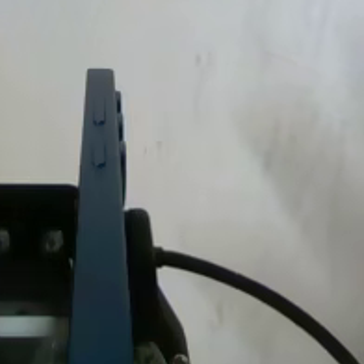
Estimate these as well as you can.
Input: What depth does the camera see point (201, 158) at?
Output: I'd say 44.8 cm.
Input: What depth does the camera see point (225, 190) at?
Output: Estimated at 47.3 cm.
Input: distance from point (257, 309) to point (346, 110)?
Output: roughly 22.6 cm
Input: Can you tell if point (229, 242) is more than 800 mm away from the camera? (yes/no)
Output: No.
